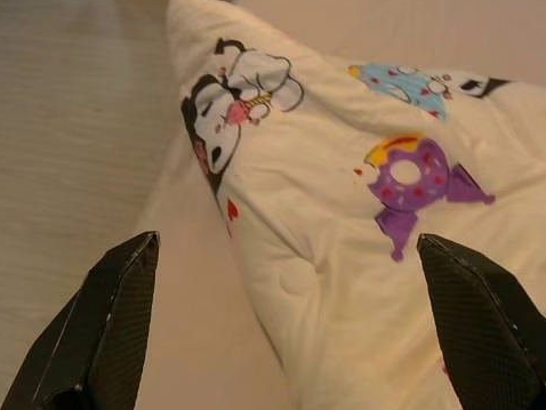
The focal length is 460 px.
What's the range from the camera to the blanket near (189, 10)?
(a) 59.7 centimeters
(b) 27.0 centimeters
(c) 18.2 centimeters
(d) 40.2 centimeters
a
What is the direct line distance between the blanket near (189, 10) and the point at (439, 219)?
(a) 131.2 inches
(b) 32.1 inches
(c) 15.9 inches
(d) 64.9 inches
c
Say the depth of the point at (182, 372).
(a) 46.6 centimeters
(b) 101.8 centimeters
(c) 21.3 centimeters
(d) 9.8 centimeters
a
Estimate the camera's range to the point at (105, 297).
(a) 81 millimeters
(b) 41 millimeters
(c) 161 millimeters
a
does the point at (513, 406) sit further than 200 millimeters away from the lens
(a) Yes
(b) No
b
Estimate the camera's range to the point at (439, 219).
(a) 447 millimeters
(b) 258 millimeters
a
